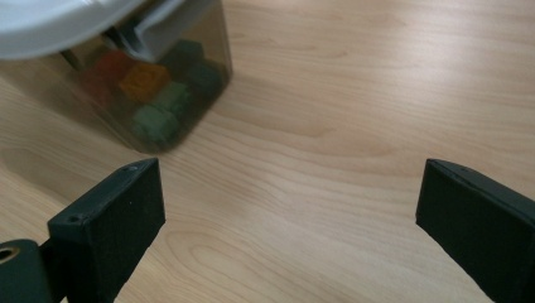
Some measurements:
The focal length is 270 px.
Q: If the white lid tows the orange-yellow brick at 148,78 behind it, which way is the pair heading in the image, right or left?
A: left
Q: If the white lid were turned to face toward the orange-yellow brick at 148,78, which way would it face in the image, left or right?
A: right
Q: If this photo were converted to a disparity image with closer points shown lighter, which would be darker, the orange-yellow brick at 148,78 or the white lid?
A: the orange-yellow brick
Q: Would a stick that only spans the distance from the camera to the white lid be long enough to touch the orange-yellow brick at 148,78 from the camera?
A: no
